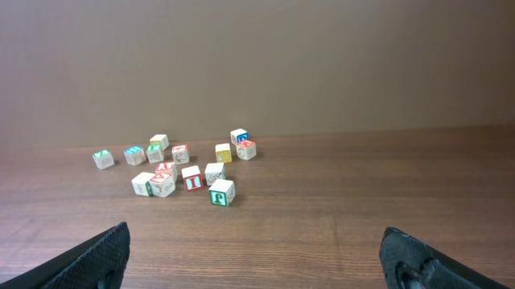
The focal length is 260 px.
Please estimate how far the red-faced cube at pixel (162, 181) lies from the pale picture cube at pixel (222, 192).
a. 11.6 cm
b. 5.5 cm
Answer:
a. 11.6 cm
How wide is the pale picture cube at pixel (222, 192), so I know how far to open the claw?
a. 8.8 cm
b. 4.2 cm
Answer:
b. 4.2 cm
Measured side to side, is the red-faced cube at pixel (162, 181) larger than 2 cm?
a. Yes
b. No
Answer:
a. Yes
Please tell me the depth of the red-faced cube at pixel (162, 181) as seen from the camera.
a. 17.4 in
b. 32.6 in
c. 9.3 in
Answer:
a. 17.4 in
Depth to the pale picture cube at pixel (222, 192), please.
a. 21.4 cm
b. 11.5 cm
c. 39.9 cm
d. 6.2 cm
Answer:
c. 39.9 cm
